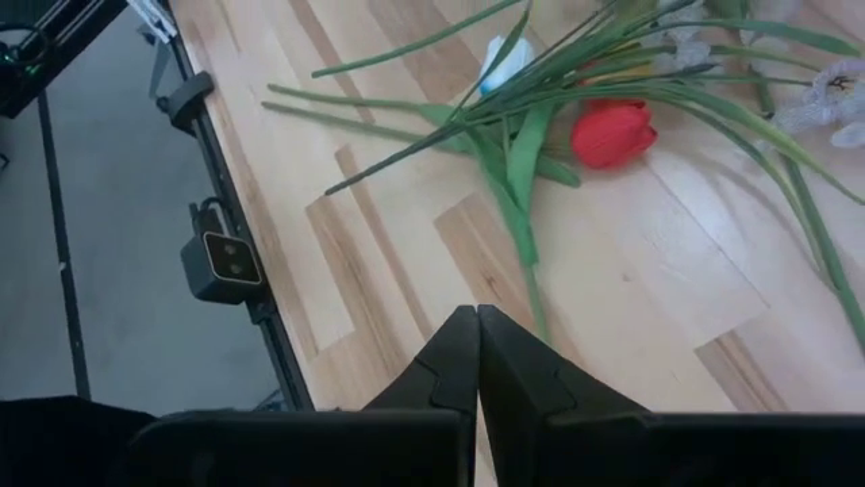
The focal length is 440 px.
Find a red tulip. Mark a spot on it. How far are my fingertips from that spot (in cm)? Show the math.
Where the fingertips would meet: pixel (476, 320), depth ≈ 10.9 cm
Red tulip: pixel (614, 134), depth ≈ 24.8 cm
Forward = object depth - fingertip depth = 24.8 - 10.9 = 13.9 cm
Right of the fingertips ≈ 9.2 cm
Down from the fingertips ≈ -8.1 cm
Straight-line distance = √(forward² + right² + down²) = √(13.9² + 9.2² + (-8.1)²) = 18.5 cm
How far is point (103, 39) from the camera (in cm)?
217.1
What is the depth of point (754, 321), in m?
0.228
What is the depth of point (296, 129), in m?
0.383
